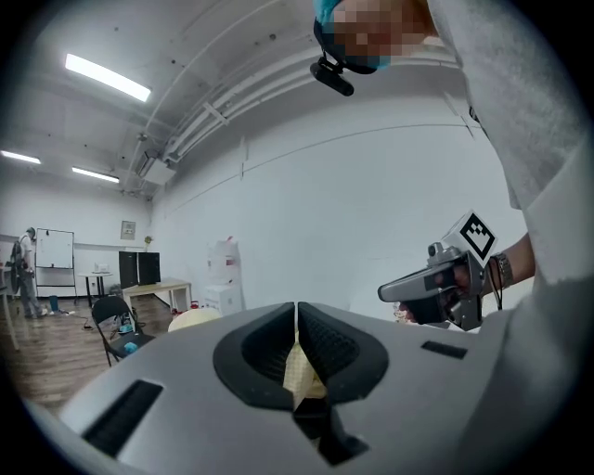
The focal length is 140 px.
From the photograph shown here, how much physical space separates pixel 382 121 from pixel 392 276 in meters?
1.357

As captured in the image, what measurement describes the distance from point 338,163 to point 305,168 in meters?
0.300

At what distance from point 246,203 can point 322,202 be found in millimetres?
854

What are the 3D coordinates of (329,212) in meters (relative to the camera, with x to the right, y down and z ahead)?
(0.271, -0.178, 1.116)

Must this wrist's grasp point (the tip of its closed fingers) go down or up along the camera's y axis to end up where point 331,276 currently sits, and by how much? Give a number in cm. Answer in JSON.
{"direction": "down", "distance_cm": 27.2}

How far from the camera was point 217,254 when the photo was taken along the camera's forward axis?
1308mm

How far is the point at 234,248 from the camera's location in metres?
1.460

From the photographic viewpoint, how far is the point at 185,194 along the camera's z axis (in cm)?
225.1

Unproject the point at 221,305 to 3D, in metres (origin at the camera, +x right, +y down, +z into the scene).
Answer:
(-0.702, 0.673, 1.158)

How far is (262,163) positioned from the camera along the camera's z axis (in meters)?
1.466

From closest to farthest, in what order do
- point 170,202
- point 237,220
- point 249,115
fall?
point 237,220
point 249,115
point 170,202

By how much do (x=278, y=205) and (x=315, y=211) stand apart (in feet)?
1.210

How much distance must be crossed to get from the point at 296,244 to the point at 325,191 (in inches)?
20.28

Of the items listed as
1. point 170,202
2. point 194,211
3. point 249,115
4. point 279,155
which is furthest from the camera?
point 170,202

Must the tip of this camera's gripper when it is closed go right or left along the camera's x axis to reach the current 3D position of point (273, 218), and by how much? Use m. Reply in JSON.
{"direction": "left", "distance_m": 0.222}

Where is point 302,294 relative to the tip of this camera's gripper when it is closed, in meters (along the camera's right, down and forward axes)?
(0.048, 0.461, 1.041)

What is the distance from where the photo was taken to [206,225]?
179.9cm

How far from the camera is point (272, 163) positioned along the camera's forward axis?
55.28 inches

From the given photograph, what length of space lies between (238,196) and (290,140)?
85.7 centimetres

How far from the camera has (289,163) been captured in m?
1.318

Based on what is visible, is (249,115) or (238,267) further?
(249,115)

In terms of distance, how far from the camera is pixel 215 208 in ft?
5.705

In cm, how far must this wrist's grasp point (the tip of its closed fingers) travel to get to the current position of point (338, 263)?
101.2

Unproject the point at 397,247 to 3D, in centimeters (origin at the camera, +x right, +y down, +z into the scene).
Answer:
(73.6, 9.0, 88.3)

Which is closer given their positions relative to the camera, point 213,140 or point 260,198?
point 260,198

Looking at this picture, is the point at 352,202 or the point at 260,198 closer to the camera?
the point at 352,202

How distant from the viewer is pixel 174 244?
7.432 feet
